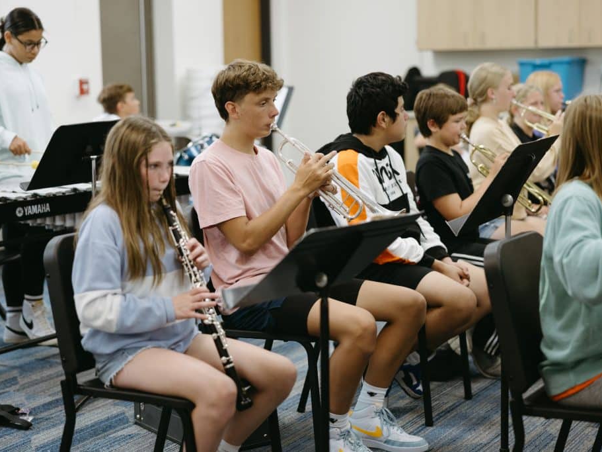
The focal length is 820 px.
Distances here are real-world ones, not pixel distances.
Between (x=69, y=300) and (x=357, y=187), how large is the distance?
3.52 feet

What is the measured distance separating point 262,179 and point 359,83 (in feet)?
2.09

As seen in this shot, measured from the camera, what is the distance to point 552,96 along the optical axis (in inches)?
181

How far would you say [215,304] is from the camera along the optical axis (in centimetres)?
192

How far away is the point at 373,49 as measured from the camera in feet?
25.3

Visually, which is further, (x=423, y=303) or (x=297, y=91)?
(x=297, y=91)

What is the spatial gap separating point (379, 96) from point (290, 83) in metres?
5.55

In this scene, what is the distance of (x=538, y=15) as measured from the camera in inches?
257

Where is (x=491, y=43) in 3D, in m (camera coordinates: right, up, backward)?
(1.58, 1.52, -6.80)

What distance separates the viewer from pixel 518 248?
1.94 meters

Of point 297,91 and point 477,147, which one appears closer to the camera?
point 477,147

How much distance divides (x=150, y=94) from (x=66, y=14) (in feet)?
4.51

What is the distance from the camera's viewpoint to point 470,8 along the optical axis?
6850 millimetres

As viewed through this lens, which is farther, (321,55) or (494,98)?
(321,55)

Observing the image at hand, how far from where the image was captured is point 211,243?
243 cm

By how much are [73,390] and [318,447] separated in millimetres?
631

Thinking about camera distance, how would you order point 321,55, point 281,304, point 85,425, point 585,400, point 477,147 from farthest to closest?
point 321,55 > point 477,147 > point 85,425 > point 281,304 > point 585,400

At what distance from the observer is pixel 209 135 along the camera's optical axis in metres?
4.89

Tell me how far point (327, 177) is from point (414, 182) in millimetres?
1085

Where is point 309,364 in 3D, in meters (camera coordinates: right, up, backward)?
(0.02, -0.40, -2.37)

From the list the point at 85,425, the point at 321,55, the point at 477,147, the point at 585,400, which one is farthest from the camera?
the point at 321,55

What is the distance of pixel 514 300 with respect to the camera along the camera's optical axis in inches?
73.6

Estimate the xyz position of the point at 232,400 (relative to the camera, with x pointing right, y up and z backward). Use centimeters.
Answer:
(-16, -40, -188)
